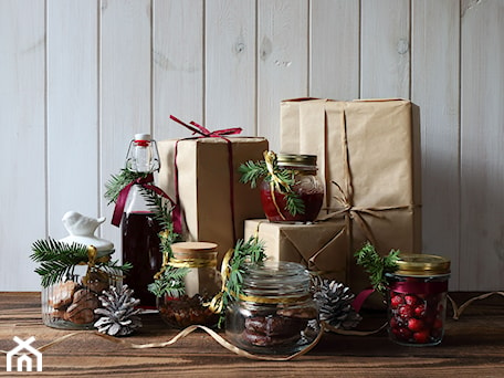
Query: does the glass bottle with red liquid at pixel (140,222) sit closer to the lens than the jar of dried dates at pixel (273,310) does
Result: No
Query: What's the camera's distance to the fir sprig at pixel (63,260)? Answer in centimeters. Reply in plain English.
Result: The fir sprig at pixel (63,260) is at a depth of 133cm.
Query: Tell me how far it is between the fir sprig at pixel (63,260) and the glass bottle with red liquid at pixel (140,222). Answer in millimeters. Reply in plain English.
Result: The straight-line distance between the fir sprig at pixel (63,260) and the glass bottle with red liquid at pixel (140,222) is 145mm.
